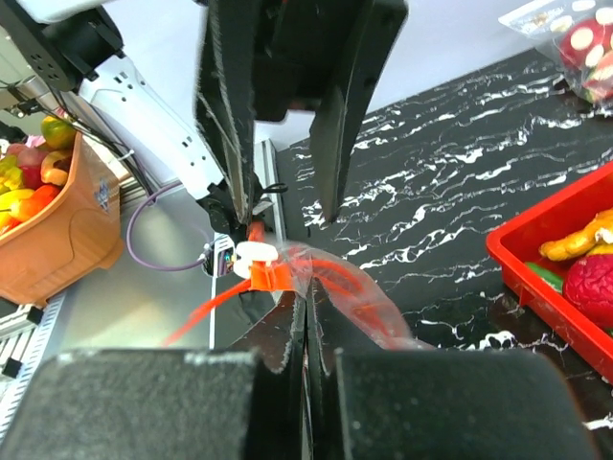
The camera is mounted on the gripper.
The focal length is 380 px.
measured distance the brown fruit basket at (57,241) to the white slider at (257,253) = 0.674m
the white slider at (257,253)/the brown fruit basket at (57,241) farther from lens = the brown fruit basket
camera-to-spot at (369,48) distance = 0.193m
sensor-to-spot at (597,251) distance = 0.374m
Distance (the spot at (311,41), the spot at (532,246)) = 0.350m
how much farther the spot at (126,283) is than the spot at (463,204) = 0.150m
